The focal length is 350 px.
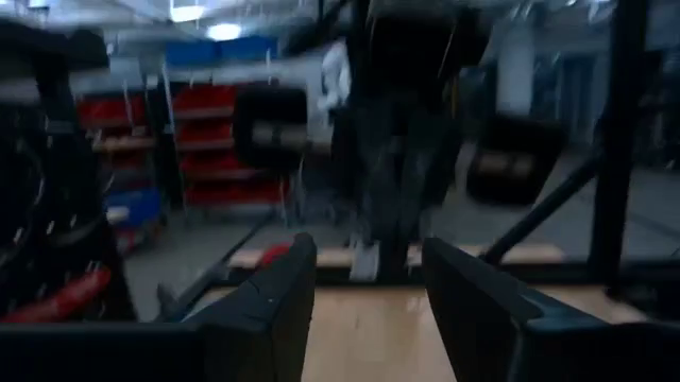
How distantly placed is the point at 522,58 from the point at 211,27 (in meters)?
4.031

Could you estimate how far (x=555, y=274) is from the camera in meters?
0.600

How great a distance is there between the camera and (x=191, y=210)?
3.851 m

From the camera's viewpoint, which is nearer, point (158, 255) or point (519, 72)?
point (158, 255)

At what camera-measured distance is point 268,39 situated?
346.8 cm

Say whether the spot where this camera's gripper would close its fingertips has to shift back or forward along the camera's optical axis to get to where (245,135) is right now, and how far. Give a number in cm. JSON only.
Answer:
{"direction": "forward", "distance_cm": 9.6}

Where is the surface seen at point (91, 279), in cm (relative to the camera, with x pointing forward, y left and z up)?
(41.6, 30.6, -10.5)

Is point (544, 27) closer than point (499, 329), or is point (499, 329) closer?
point (499, 329)

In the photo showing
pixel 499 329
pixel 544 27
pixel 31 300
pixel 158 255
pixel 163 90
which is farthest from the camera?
pixel 544 27

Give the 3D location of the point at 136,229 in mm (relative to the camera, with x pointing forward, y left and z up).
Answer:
(3177, 1916, -333)

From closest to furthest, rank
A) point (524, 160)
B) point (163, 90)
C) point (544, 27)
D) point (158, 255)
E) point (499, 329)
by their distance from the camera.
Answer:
point (499, 329), point (524, 160), point (158, 255), point (163, 90), point (544, 27)

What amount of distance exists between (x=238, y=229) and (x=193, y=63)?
5.935ft

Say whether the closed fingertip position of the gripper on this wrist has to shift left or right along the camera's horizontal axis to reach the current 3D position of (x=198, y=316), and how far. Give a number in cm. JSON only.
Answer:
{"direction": "left", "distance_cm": 3.5}

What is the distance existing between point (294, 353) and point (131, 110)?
4.353 metres

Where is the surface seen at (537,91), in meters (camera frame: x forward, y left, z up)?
(4.577, -2.615, 1.375)

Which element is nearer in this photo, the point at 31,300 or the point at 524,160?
the point at 524,160

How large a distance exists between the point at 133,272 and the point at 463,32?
315.6 centimetres

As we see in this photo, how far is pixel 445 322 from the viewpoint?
0.093 meters

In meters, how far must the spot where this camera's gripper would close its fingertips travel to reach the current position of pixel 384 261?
0.583

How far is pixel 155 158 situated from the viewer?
371.6 centimetres

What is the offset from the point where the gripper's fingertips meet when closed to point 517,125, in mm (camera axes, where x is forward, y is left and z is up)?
(82, -88, 57)

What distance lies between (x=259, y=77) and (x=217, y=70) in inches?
18.28

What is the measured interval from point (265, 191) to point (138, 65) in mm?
1924

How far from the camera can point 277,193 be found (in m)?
3.654

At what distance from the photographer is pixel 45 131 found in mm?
394

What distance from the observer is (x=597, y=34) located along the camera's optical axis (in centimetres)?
436.6

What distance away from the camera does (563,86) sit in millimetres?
4509
